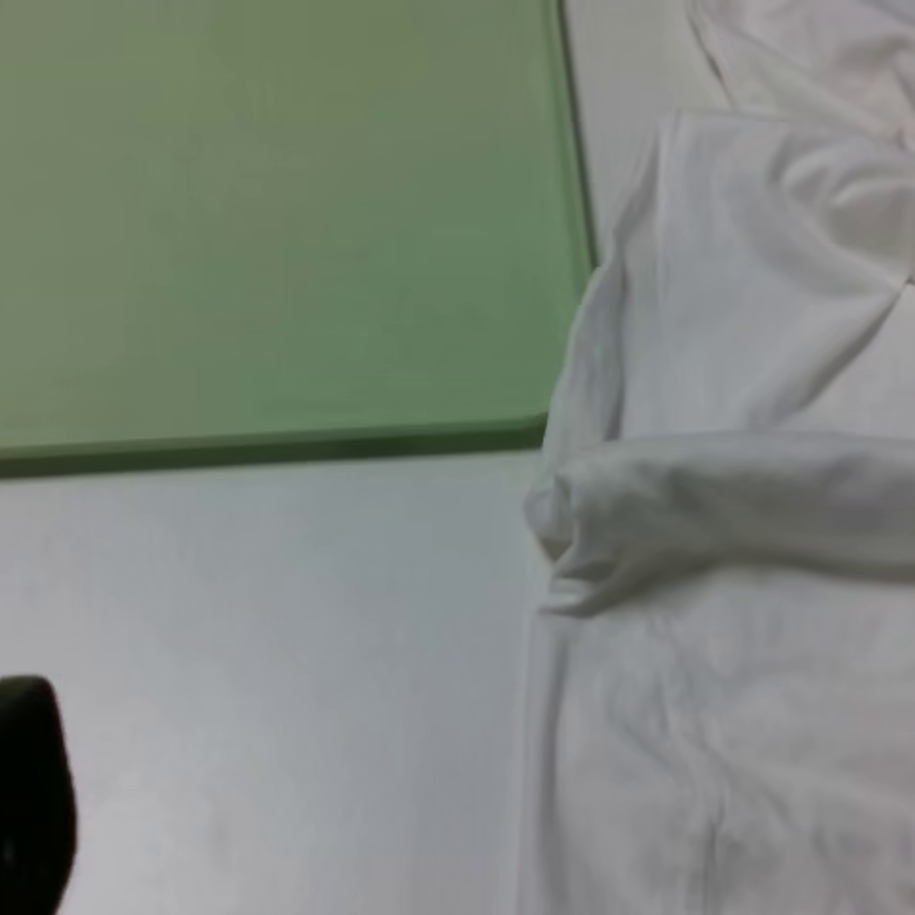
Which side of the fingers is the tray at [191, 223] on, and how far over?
0.119 meters left
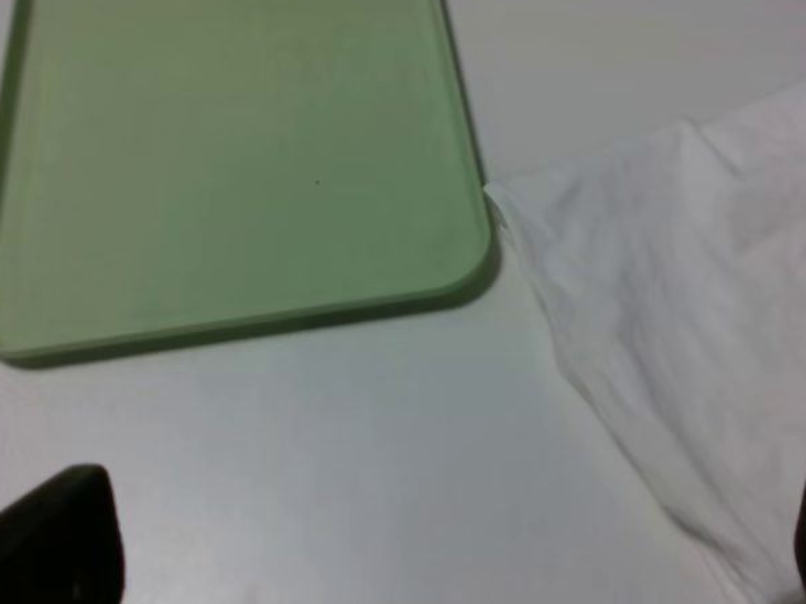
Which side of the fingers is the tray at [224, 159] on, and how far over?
0.111 meters left
